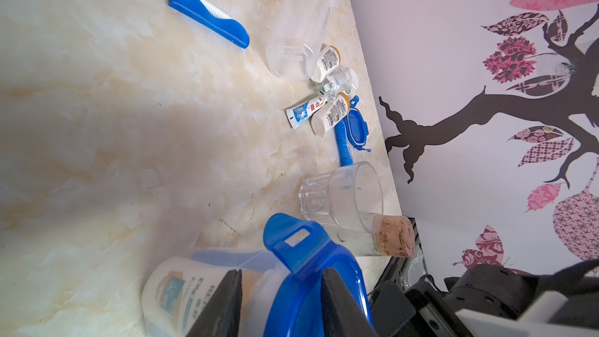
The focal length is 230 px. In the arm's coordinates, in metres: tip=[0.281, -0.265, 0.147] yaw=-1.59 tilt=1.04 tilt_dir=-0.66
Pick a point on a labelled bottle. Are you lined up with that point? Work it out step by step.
Labelled bottle: pixel (177, 294)
Going straight down, the gripper lands at: (279, 283)
Error right in the picture ≈ -0.007 m
Error up in the picture ≈ -0.016 m
Picture right, in the arm's axes = (cos(yaw), sin(yaw)) = (cos(-1.59), sin(-1.59)) = (-0.019, -1.000)
Picture up, in the arm's axes = (-sin(yaw), cos(yaw)) = (1.000, -0.019)
Move = error right × picture right + error up × picture up = -0.007 × (-0.019, -1.000) + (-0.016) × (1.000, -0.019) = (-0.016, 0.007) m
New position = tip + move = (0.281, -0.265) + (-0.016, 0.007) = (0.265, -0.258) m
Length of the move = √((-0.016)² + 0.007²) = 0.017 m
Lined up (within 0.02 m)? 0.017 < 0.02, so yes
